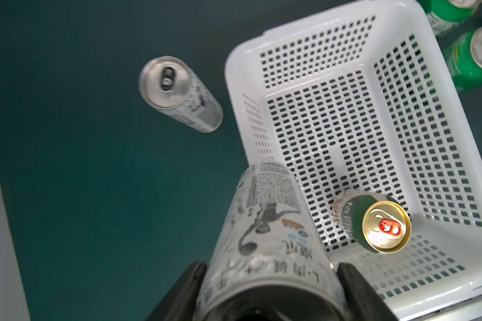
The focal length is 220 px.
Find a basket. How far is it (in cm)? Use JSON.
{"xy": [345, 102], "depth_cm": 35.6}
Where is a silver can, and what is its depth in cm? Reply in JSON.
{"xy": [173, 90], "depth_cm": 23.1}
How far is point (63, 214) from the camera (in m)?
0.360
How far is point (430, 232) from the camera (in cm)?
33.4
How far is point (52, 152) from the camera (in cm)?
36.6
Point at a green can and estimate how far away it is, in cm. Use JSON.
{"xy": [479, 55], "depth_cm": 24.8}
